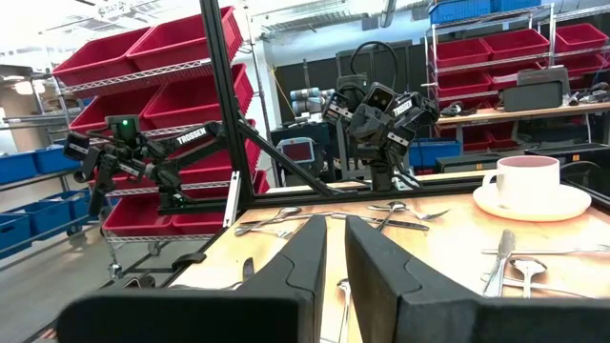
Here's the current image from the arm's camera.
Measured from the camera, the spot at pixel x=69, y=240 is 3.30 meters away.
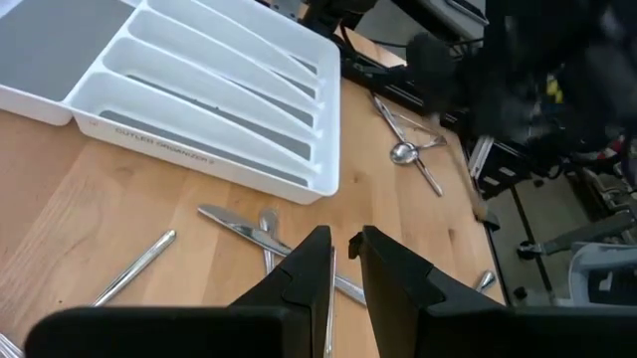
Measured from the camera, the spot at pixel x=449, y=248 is 0.47 meters away.
